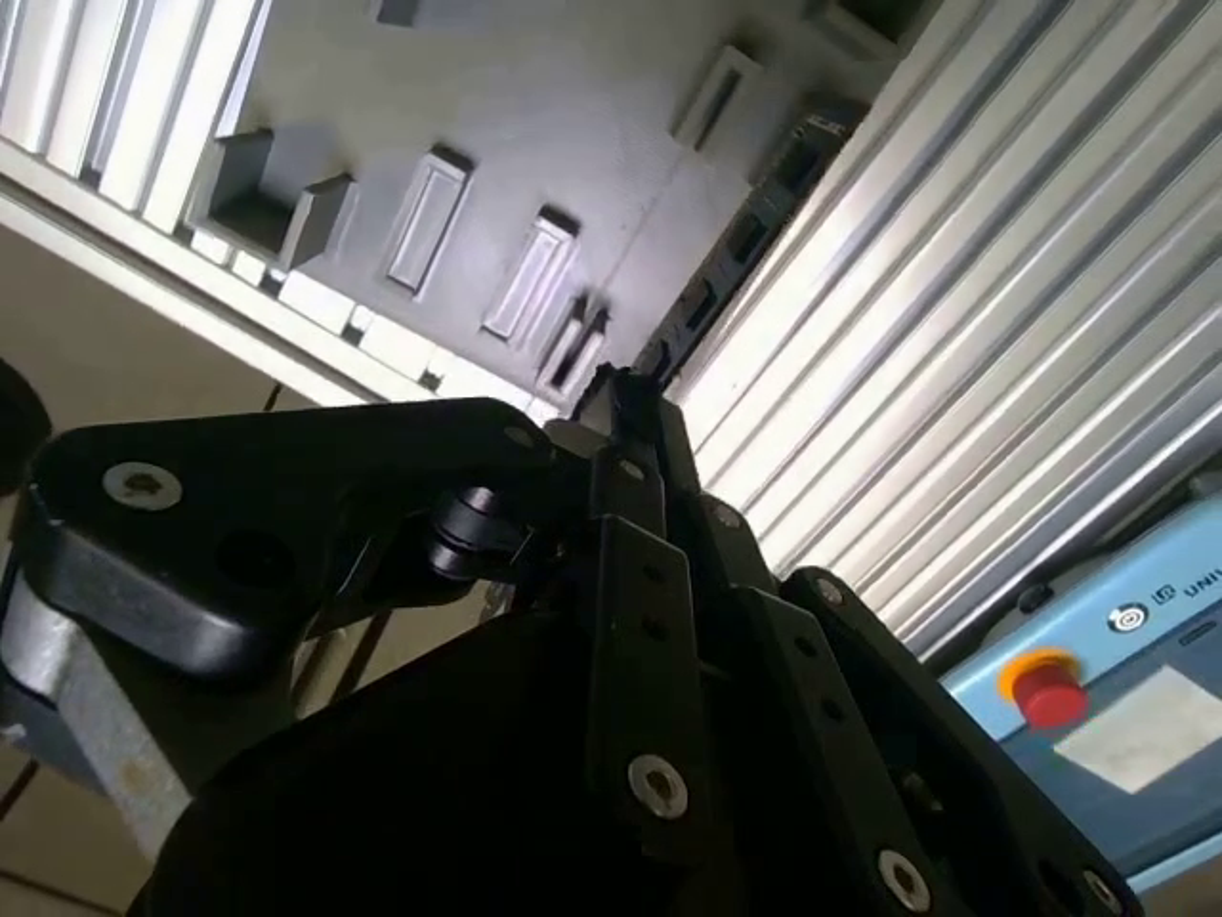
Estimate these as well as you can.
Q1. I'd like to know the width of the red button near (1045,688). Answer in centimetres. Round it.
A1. Around 3 centimetres.

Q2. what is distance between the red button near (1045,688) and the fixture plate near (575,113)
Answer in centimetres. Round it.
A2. Around 32 centimetres.

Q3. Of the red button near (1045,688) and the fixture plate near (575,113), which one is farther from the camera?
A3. The red button.

